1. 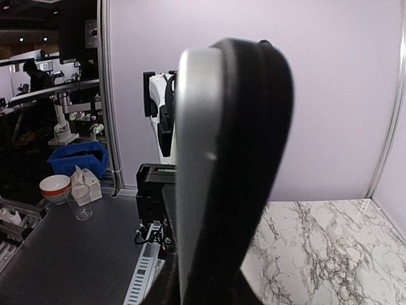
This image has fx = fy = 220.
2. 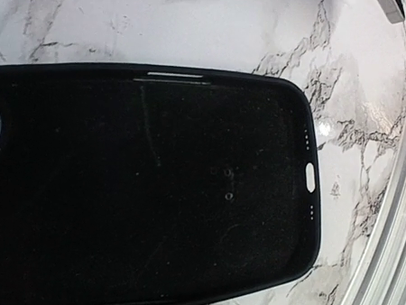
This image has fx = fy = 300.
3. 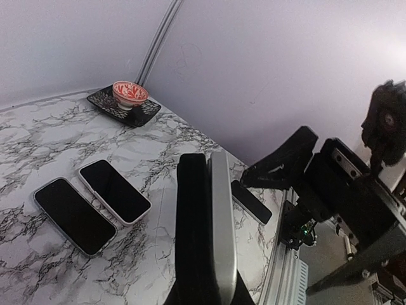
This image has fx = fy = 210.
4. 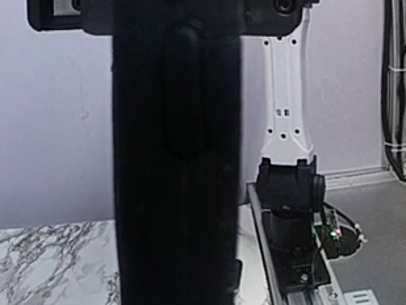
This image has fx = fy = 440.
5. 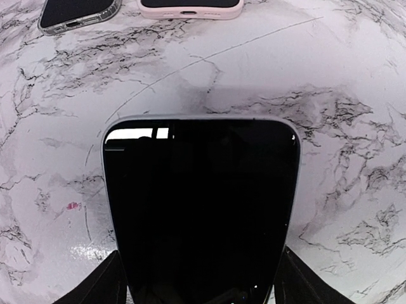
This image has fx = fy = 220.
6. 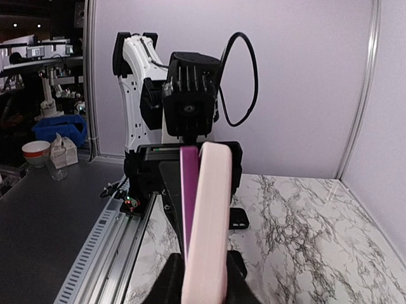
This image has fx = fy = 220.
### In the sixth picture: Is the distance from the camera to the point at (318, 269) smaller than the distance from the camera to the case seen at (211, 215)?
no

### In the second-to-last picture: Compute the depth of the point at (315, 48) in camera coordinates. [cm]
13.5

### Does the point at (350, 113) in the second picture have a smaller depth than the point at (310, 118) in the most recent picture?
yes

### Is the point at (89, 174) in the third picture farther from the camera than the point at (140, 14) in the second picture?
yes

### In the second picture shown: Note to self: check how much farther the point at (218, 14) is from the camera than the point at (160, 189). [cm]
2.1

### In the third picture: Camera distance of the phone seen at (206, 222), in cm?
6.3

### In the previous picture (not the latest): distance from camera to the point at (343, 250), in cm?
12.0

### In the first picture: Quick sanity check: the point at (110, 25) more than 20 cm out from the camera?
yes

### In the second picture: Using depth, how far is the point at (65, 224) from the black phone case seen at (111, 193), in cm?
1.7

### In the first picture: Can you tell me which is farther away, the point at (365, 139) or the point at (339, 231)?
point at (365, 139)

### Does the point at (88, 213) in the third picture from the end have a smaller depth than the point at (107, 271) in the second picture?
no

